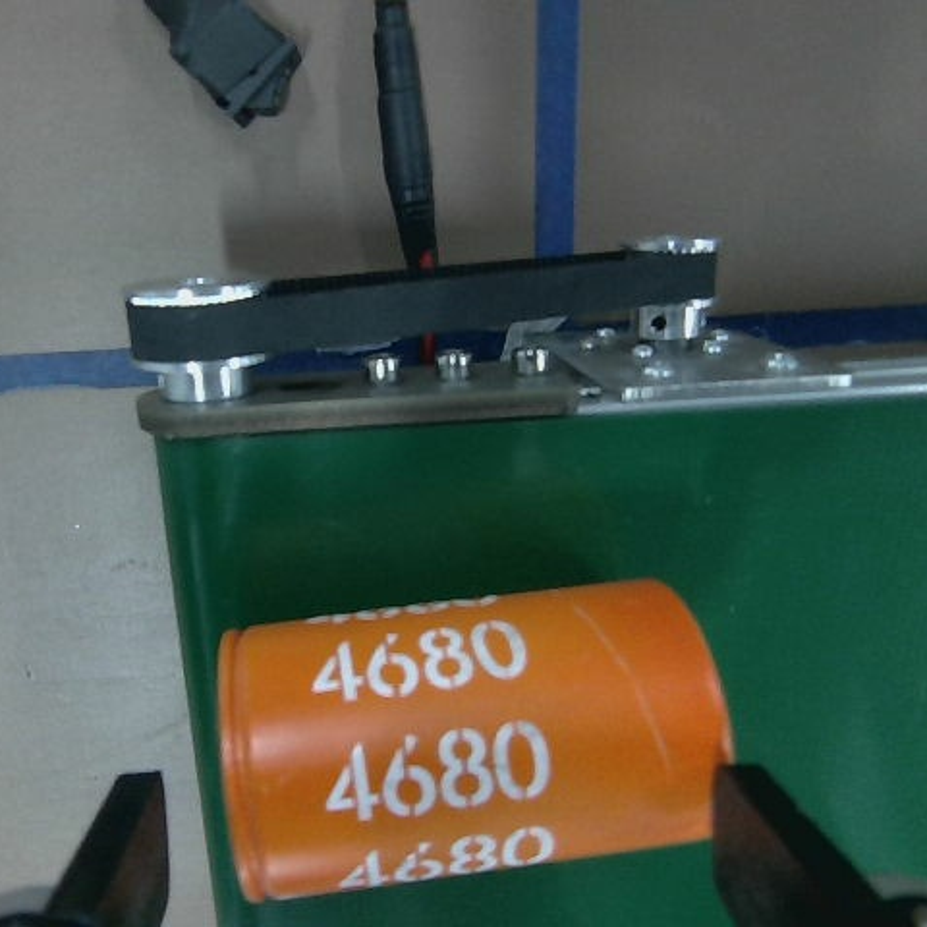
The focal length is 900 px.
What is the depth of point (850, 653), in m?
0.189
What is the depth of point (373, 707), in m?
0.141
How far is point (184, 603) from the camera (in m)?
0.177
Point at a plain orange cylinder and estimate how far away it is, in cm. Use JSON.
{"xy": [497, 732], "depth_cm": 14.1}
